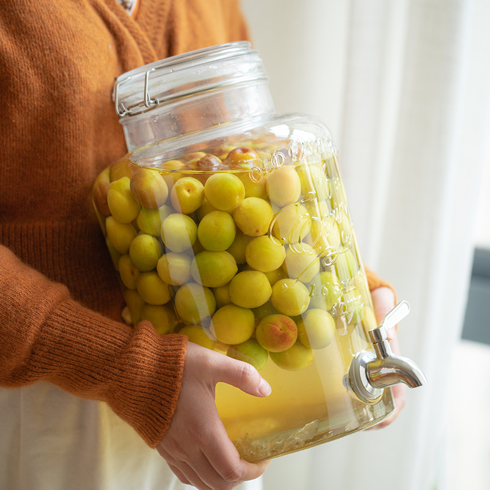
Roughly how long would you say the jar rim at column 185, row 76 is? [m] Round it.

0.10m

What's the range from the camera to the large glass jar at column 240, row 244? [m] Round it.

0.46m

how long the large glass jar at column 240, row 244 is? [m] Round it.

0.27m

